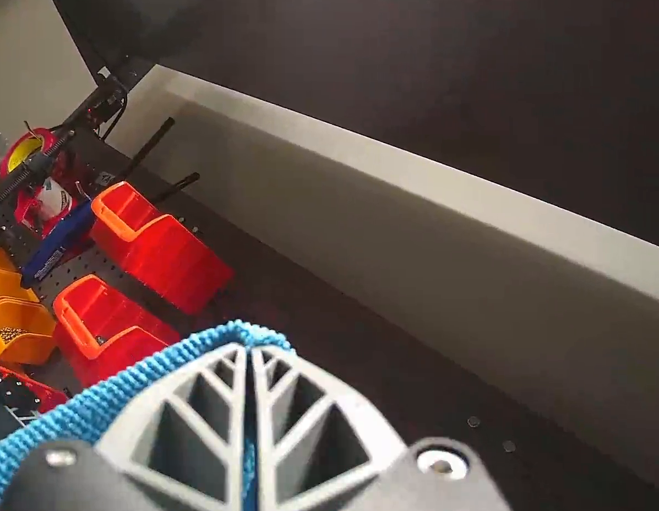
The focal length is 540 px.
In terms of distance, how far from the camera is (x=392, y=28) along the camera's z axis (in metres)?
0.448

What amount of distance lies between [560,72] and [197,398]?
36.8cm

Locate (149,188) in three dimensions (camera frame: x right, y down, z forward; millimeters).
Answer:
(-275, -100, 797)

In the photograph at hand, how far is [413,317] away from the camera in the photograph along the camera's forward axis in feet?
2.188

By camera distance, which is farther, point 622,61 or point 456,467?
point 622,61

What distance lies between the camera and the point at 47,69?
5.009 feet

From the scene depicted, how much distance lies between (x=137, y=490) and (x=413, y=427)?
1.478ft

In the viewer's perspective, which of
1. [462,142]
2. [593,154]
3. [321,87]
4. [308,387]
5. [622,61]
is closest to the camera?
[308,387]

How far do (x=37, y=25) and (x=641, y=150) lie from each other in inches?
79.28

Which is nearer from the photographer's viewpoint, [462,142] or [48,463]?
[48,463]

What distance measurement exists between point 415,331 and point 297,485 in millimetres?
578

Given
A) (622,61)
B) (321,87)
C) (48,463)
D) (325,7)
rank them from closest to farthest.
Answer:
(48,463) → (622,61) → (325,7) → (321,87)

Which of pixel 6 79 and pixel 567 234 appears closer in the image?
pixel 567 234

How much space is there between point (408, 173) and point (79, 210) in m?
0.460

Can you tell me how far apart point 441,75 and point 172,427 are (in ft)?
1.436

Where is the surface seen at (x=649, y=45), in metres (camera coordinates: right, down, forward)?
(0.194, -0.122, 0.309)

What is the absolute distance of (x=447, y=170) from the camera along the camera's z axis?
30.00 inches

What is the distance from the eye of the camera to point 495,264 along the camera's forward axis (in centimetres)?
66.8

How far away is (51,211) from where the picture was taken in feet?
2.422

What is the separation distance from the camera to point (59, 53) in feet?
5.087

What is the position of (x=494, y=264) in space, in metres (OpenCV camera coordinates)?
(0.200, 0.012, 0.667)

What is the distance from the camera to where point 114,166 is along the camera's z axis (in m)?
0.864

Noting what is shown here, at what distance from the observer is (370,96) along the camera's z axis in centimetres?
57.6
